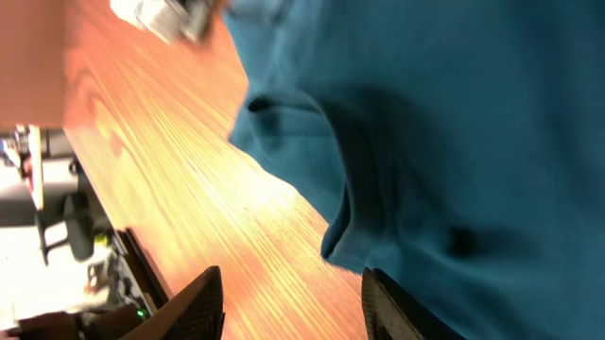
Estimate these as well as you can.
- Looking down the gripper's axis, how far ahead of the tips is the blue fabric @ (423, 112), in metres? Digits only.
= 0.079
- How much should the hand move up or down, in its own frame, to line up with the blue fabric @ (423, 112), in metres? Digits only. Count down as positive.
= -0.033
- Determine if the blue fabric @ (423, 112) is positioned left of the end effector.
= no
